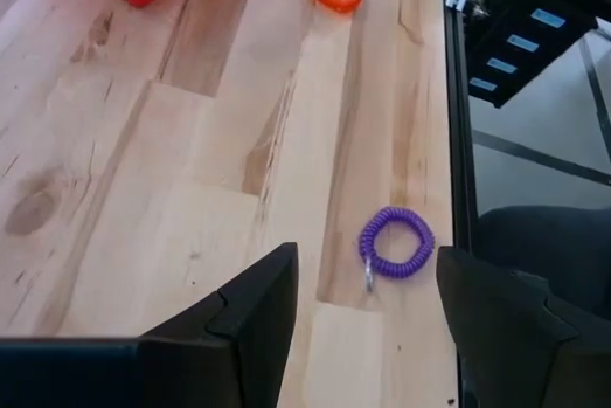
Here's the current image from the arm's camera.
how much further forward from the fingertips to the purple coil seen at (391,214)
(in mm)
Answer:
138
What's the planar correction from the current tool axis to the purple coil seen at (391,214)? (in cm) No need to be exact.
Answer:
right by 3 and down by 4
